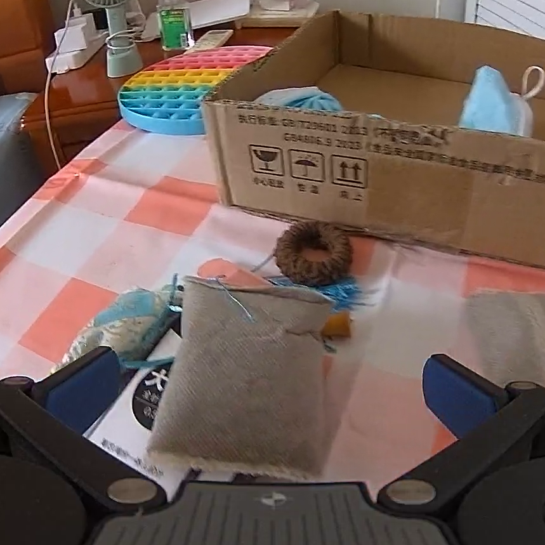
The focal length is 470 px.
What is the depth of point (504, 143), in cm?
20.6
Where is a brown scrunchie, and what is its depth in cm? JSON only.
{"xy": [313, 252], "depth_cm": 27.3}
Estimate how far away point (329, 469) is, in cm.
17.7
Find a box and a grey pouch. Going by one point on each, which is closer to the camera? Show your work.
Box: pixel (423, 196), depth ≈ 24.5 cm
Grey pouch: pixel (241, 380), depth ≈ 17.7 cm
Depths: 17.7 < 24.5
Closer: grey pouch
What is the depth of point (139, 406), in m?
0.184
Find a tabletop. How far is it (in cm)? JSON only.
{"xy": [162, 216], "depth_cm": 31.6}
